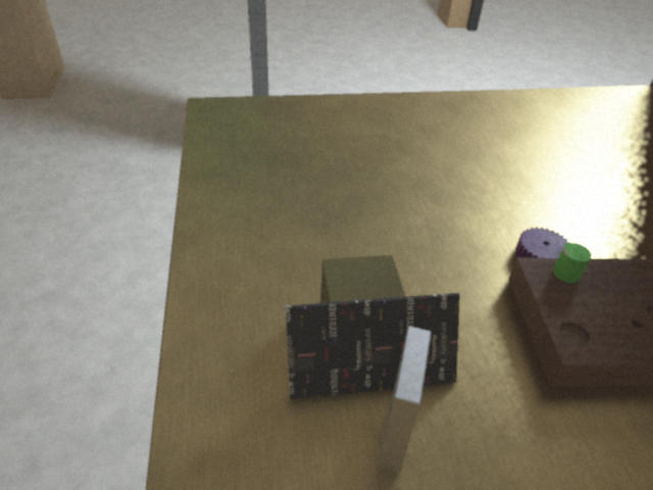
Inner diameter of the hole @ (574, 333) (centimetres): 2.4
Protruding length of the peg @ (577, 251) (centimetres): 2.7
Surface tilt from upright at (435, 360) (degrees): 28
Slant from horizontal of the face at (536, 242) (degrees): 0
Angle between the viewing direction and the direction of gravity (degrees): 48
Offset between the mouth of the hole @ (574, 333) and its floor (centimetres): 0.4
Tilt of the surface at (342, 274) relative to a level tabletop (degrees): 0
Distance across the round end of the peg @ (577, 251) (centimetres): 2.5
